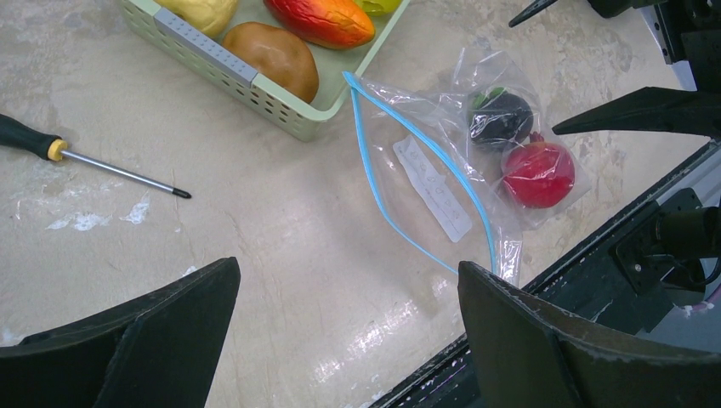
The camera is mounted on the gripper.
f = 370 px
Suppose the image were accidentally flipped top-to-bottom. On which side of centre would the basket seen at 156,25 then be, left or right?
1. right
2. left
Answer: 2.
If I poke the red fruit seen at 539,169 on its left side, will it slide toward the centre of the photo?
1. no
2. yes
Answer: 1.
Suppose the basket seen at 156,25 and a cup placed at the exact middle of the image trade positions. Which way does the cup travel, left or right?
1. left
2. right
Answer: 1.
